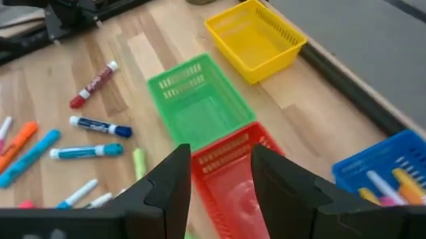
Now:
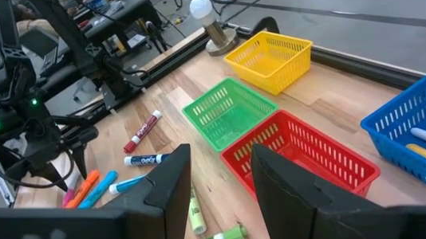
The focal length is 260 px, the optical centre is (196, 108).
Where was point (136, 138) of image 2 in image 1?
[85, 92]
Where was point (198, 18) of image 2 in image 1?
out of view
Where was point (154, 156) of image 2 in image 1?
[107, 125]
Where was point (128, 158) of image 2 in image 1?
[75, 118]
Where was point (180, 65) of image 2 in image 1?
[148, 1]
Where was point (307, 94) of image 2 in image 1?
[283, 95]
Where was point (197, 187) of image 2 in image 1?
hidden
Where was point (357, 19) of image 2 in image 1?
out of view
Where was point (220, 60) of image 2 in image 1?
[197, 11]
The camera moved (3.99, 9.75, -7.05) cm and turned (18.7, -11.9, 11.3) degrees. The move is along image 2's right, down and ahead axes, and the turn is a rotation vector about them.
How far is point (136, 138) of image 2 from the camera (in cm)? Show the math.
In image 1: (85, 92)
Lens distortion: small
With the camera's turn undone = (85, 92) rotated by (-18.7, 11.9, -11.3) degrees = (148, 193)
Disparity in y = 193 - 138 = 55 px
Pixels from centre = 193 - 108 = 85 px
Depth = (focal length * move down - pixels from centre * move ahead) / disparity = (260 * 9.75 - 85 * (-7.05)) / 55 = (2535 - (-599.25)) / 55 = 3134.25 / 55 = 57.0 cm
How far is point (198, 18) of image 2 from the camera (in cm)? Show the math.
In image 1: out of view, so can't triangulate
Depth by eye ≈ 66.6 cm
